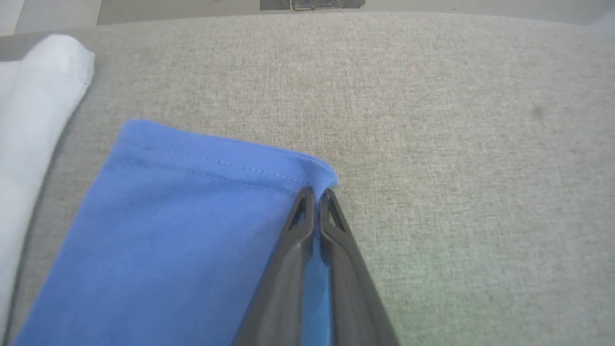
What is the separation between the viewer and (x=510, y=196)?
106 mm

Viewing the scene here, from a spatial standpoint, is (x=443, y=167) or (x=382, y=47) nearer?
(x=443, y=167)

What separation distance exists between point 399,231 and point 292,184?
0.049 meters

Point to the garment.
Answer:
[192,216]

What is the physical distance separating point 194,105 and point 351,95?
77 mm

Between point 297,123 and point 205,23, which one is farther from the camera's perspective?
point 205,23

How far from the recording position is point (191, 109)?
4.52 inches

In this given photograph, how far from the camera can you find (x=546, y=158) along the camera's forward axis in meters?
0.112

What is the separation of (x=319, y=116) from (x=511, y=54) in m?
0.122

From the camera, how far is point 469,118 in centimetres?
11.6

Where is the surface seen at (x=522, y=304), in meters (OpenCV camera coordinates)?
(0.089, 0.055, 0.094)

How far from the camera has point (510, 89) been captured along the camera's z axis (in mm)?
123

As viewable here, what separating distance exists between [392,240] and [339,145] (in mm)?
46

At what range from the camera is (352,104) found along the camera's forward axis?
0.380ft

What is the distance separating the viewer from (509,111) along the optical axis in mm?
119

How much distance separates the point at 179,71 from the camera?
123 mm

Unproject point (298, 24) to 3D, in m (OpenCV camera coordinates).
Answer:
(-0.005, -0.085, 0.135)
